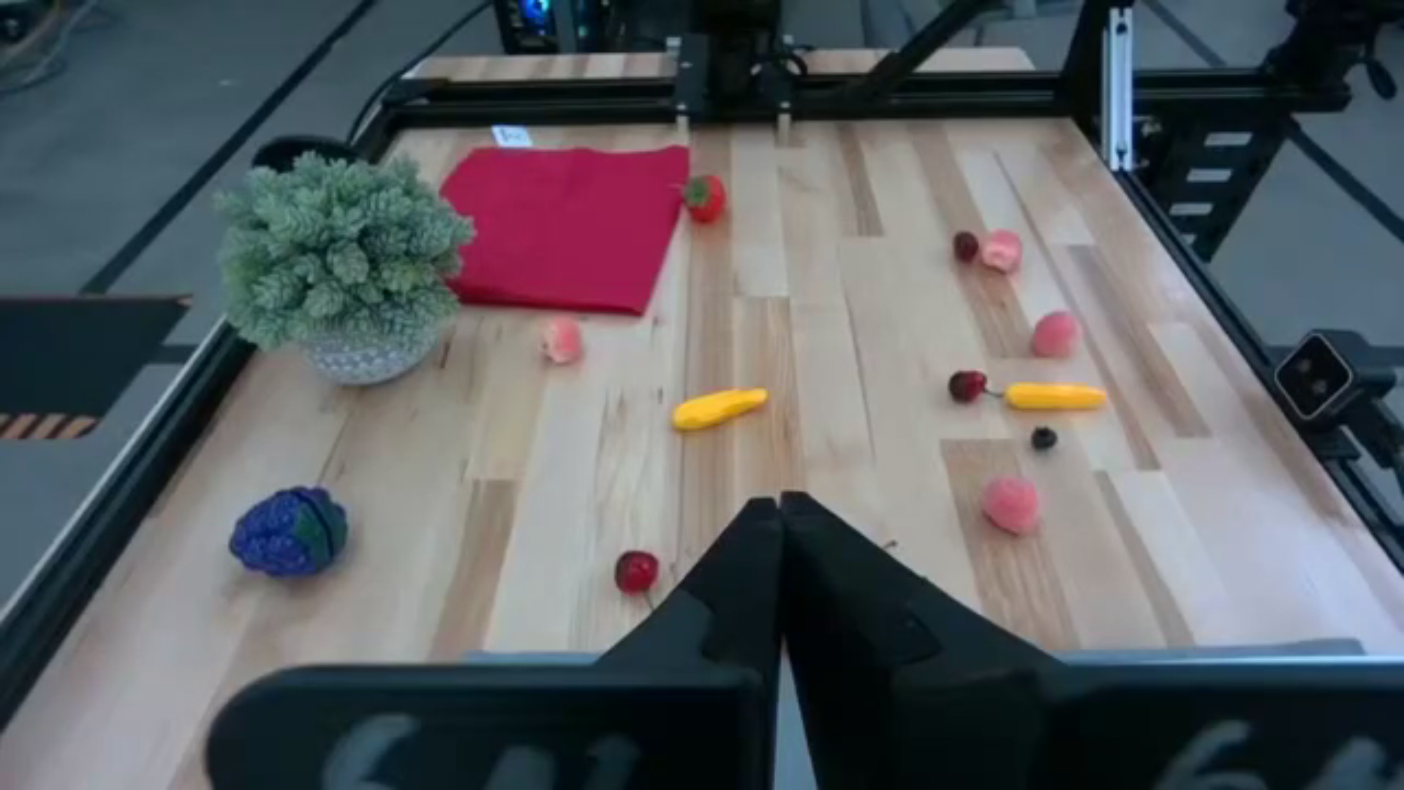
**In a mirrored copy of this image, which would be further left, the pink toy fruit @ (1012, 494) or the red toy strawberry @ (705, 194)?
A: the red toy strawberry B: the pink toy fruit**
B

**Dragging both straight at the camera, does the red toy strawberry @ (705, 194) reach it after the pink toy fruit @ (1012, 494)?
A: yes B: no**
A

